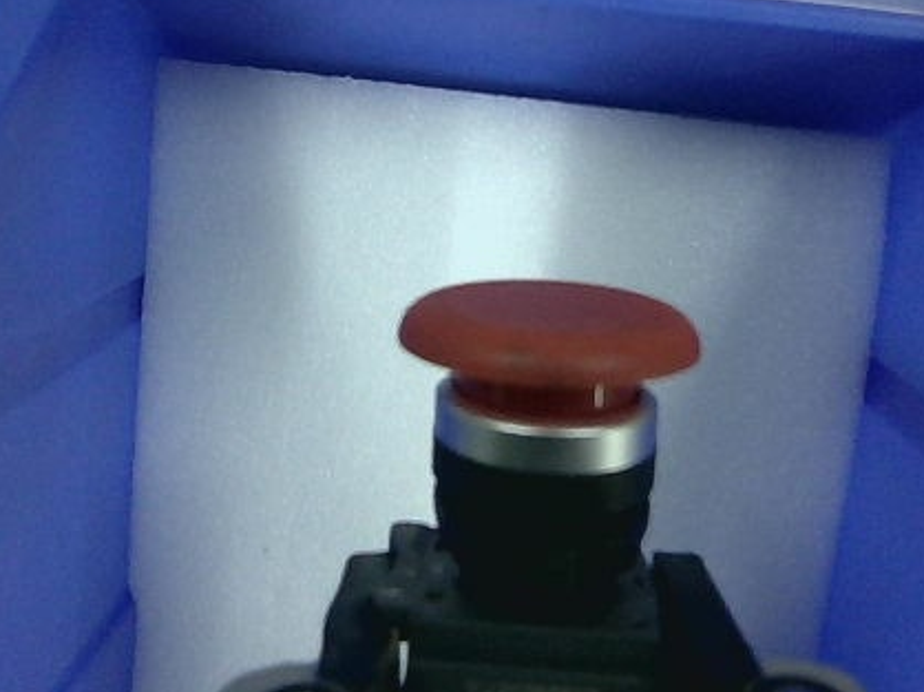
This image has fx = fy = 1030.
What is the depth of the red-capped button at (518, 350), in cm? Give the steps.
True span ≈ 4.0 cm
Edge pixels: (410, 350), (699, 350)
Span in pixels = 699 - 410 = 289 px
Depth = focal length · true span / span in pixels = 1030 · 4.0 / 289 = 14.3 cm
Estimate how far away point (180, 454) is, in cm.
25.4
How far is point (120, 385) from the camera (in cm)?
24.0
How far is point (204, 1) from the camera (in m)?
0.21
